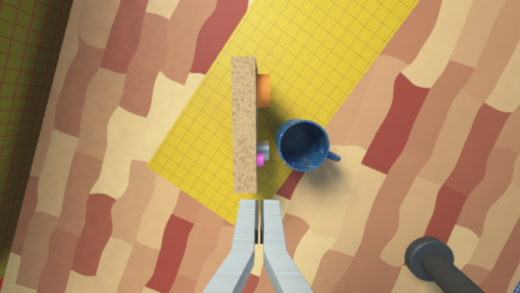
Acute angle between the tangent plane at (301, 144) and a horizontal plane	0 deg
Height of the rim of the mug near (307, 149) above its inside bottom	10.2 centimetres
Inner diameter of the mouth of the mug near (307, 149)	7.4 centimetres
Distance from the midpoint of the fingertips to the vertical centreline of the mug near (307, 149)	6.3 centimetres
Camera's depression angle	82 deg
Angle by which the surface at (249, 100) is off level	0 deg
